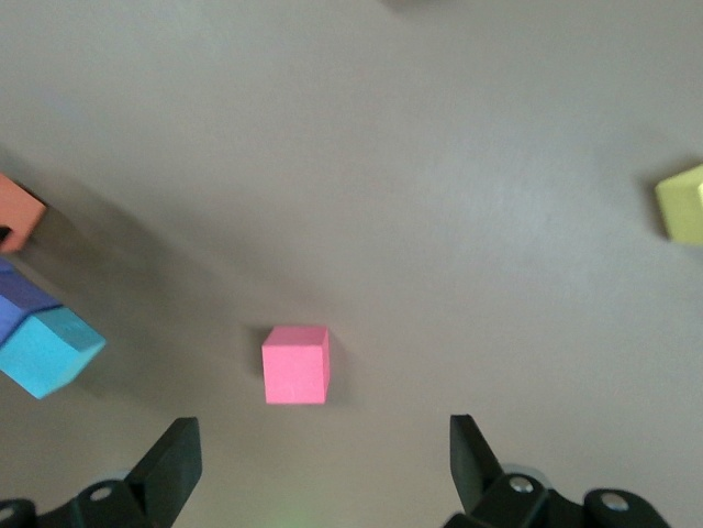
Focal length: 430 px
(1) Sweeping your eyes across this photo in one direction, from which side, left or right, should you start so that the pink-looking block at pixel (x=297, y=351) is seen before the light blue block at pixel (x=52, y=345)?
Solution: Right
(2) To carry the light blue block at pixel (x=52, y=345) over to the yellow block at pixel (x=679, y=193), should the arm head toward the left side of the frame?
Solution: No
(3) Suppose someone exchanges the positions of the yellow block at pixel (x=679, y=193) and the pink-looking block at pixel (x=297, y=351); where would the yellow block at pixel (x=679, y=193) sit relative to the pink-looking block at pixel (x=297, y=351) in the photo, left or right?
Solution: Left
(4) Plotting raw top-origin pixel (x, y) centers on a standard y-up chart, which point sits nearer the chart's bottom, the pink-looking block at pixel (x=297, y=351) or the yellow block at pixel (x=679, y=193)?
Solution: The yellow block
